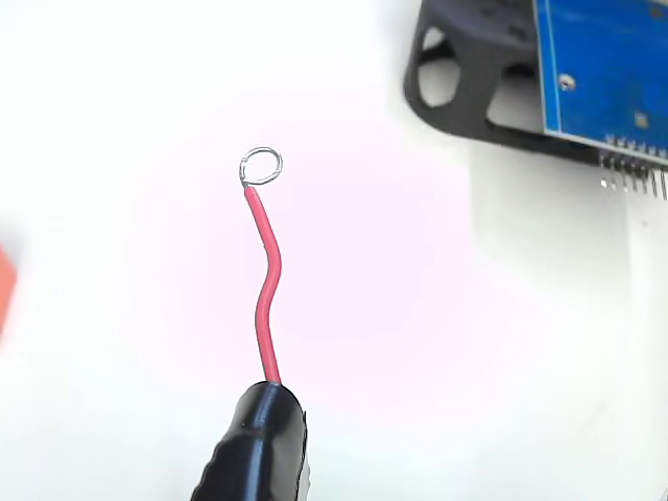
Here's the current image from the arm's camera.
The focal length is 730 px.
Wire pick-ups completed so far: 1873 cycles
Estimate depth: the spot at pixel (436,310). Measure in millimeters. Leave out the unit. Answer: 342
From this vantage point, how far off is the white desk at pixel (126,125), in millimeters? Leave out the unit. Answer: 379
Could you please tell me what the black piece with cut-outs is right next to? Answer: A blue circuit board
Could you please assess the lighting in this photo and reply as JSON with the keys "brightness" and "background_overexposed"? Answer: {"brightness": "very bright", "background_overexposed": true}
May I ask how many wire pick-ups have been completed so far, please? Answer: So far, 1873 cycles have been completed.
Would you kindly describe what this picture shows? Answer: A short red wire with a bare metal loop at its end extends from a black tip over a white surface, with part of a blue circuit board and a black piece with cut-outs at the top right.
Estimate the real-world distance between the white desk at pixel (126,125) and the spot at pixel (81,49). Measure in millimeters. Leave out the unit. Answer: 74
